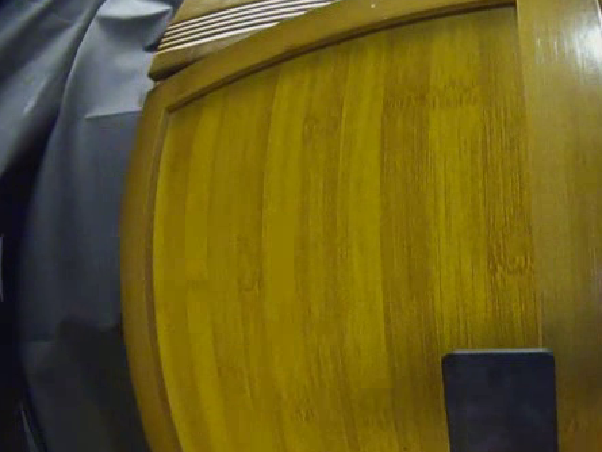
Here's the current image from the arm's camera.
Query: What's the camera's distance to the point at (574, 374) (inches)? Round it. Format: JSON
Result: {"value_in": 4}
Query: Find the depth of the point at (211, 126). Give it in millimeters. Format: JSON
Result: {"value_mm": 213}
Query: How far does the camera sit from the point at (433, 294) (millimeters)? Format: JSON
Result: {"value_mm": 132}
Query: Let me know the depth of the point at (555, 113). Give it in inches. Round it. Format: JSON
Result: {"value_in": 5}
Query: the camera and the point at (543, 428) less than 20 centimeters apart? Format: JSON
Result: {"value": true}
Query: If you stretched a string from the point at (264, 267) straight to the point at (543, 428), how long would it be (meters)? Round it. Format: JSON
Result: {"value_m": 0.13}
